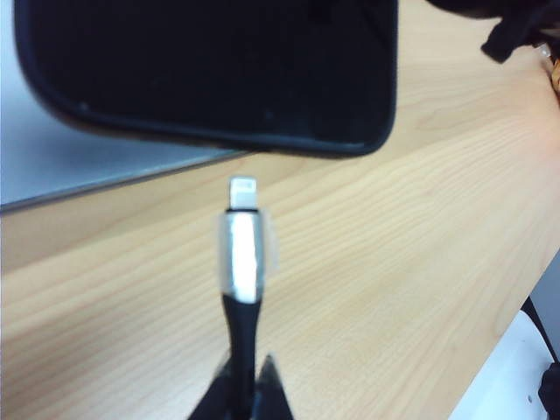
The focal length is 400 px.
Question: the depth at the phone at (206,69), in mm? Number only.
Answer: 74

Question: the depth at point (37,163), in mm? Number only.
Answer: 133

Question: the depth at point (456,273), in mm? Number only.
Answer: 319

